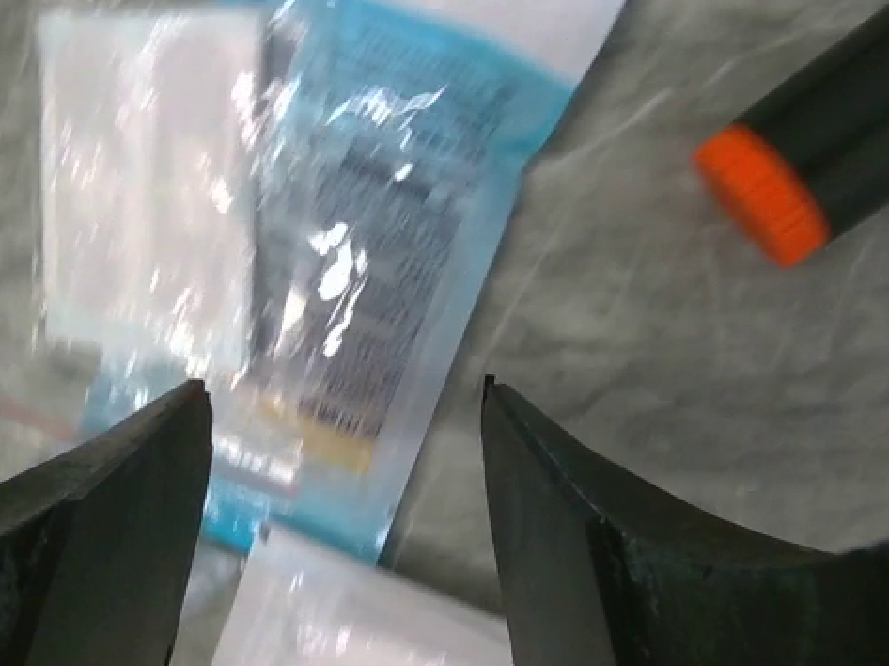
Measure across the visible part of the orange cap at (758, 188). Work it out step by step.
Real size ≈ 3.1 cm
Edge pixels: (715, 136), (811, 252)
Size in pixels = √((811 - 715)² + (252 - 136)²) = 151 px
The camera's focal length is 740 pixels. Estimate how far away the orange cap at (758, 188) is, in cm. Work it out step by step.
Depth = focal length × real size / size in pixels = 740 × 3.1 / 151 = 15.2 cm
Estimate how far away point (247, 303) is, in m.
0.193
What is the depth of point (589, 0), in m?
0.164
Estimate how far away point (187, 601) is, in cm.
22.3
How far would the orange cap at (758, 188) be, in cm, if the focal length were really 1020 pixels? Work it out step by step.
Depth = focal length × real size / size in pixels = 1020 × 3.1 / 151 = 20.9 cm
